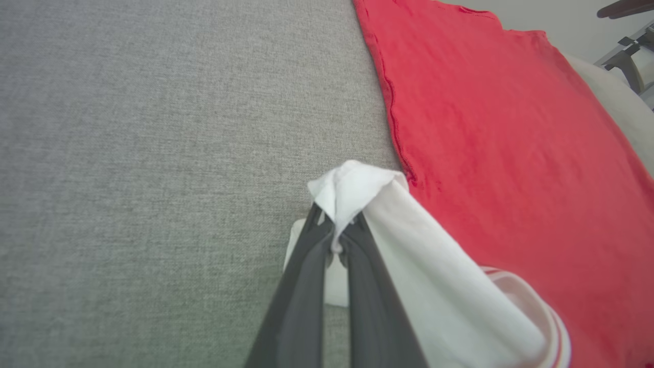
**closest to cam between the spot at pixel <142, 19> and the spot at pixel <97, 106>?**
The spot at pixel <97, 106>.

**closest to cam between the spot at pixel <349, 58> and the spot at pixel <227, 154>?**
The spot at pixel <227, 154>.

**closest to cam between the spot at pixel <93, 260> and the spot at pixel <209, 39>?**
The spot at pixel <93, 260>.

